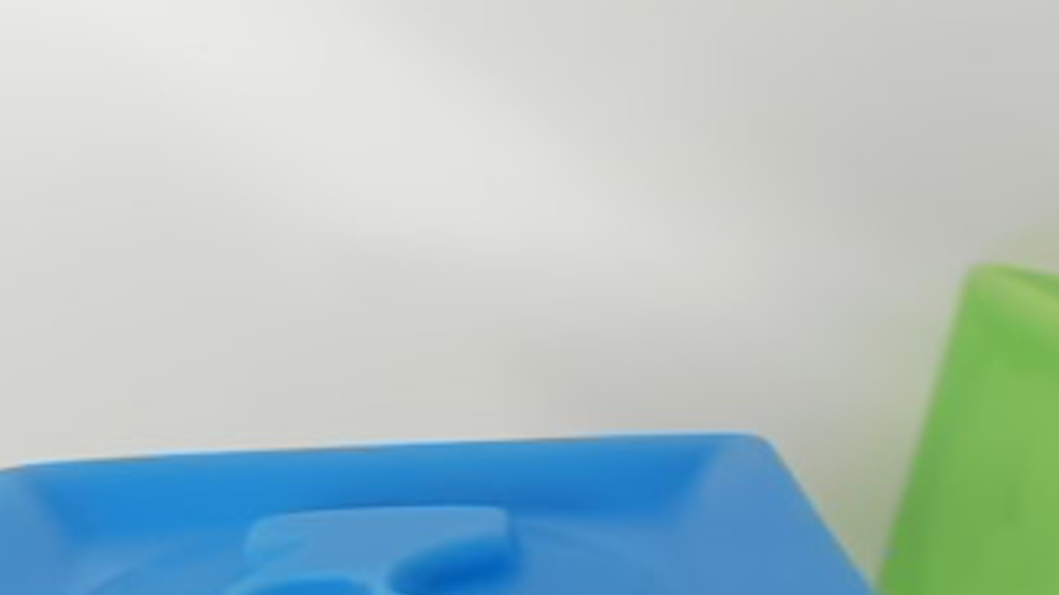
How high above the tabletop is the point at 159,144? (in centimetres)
Its height is 0.0 centimetres.
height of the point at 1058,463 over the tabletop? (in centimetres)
Its height is 4.0 centimetres.
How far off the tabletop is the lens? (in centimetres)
The camera is at 20.7 centimetres.
